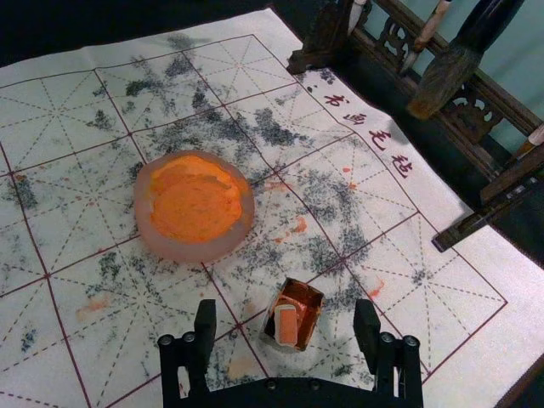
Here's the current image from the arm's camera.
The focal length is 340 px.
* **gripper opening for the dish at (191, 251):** 9 centimeters
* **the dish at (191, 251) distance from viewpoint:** 25 centimeters
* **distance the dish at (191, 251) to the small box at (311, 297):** 9 centimeters
